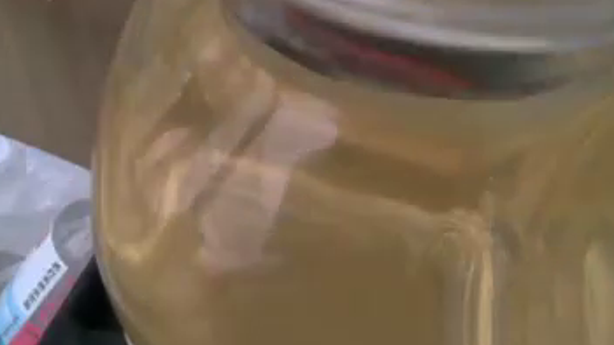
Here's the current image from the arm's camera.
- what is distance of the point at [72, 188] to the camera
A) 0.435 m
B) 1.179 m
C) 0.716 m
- A)
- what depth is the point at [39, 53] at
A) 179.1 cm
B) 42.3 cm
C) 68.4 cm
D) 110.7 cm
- C)
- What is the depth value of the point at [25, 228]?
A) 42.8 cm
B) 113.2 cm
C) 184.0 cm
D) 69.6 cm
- A)
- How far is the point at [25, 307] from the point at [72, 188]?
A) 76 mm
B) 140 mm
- B)
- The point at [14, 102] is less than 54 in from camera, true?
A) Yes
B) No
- A)
